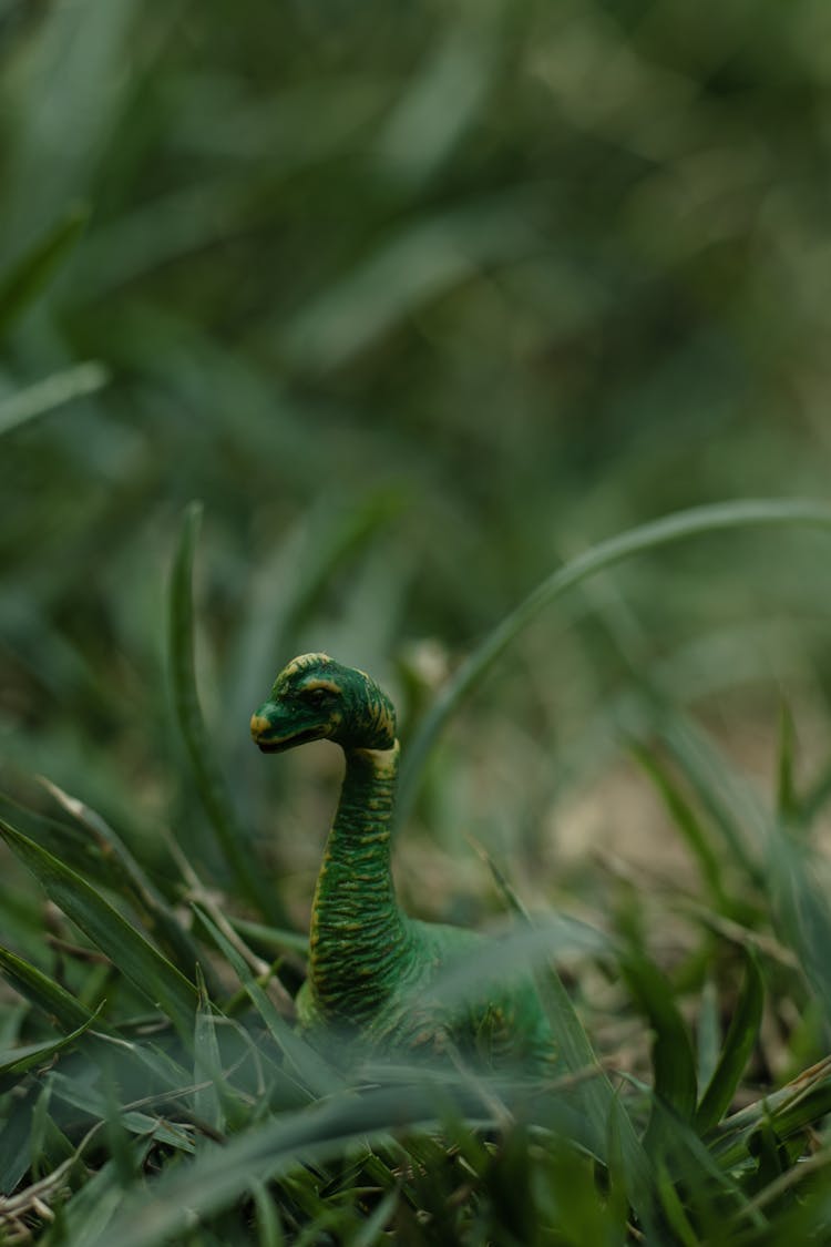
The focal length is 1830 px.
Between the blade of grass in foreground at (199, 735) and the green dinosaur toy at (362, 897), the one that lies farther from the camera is the blade of grass in foreground.
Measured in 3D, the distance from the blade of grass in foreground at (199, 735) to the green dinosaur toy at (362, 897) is 4.5cm.
